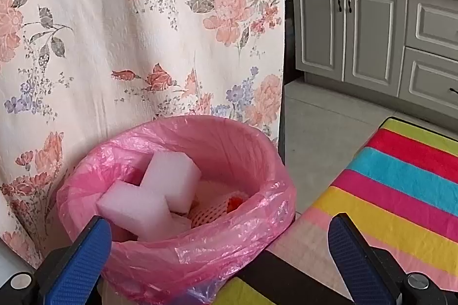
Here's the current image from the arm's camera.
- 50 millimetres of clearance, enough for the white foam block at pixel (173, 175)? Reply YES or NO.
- NO
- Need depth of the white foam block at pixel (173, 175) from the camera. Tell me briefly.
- The white foam block at pixel (173, 175) is at a depth of 0.393 metres.
